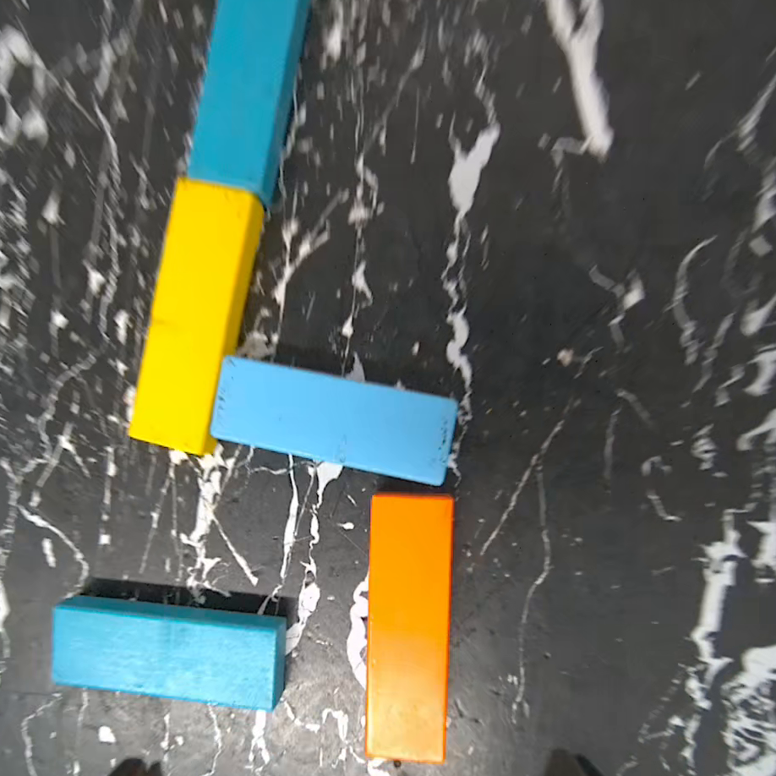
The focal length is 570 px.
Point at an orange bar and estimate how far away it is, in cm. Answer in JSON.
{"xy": [411, 520], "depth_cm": 19.9}
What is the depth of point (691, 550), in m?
0.20
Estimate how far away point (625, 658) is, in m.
0.20
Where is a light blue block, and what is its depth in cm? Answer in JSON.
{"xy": [377, 428], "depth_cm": 19.9}
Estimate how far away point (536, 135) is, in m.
0.20
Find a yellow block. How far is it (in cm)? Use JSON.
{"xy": [214, 227], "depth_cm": 20.4}
